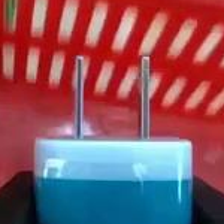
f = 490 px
[request] Need to know the nearer one: the spot at pixel (x=153, y=108) or the spot at pixel (x=188, y=5). Answer in JSON.
[reply] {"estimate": "spot at pixel (x=188, y=5)"}
[request] I need the actual distance from the spot at pixel (x=176, y=109) to the spot at pixel (x=24, y=176), not the on-screen one. I need it in centimetres. A rough figure will do. Answer in JSON.
[reply] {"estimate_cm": 6}
[request] Give me the range from the camera to the spot at pixel (x=24, y=176). I need it in centimetres. A rough figure will do. Answer in JSON.
[reply] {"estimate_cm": 10}
[request] For this image, determine the depth of the spot at pixel (x=64, y=135). I need it in centimetres. A rough figure will do. Answer in JSON.
[reply] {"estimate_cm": 15}
[request] How far does the spot at pixel (x=176, y=109) lie from the point of view of this shot? I need it in centimetres. A rough figure will do. Answer in JSON.
[reply] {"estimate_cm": 15}
